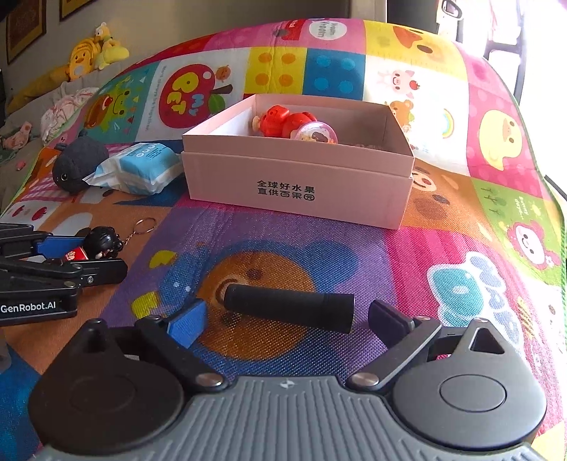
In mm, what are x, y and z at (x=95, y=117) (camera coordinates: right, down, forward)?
(-418, -266, 415)

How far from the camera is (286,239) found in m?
0.21

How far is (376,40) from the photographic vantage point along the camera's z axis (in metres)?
0.35

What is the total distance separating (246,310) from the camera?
145 mm

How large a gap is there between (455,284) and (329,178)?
0.419ft

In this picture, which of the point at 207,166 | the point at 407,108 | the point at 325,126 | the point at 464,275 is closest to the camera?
the point at 464,275

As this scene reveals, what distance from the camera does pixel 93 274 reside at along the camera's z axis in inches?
5.51

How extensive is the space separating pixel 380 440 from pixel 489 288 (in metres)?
0.19

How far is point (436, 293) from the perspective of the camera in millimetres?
162

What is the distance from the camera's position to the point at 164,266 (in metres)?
0.18

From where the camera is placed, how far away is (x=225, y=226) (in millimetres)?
219

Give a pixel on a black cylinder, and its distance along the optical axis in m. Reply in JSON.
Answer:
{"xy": [289, 307], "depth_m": 0.134}

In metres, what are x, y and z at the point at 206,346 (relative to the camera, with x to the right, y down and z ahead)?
(-0.047, 0.061, 0.138)

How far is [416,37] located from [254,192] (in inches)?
18.32

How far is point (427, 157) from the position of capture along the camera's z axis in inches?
14.93

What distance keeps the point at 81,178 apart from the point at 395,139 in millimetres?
381

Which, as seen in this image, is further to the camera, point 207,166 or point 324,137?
point 324,137

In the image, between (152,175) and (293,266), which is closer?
(293,266)
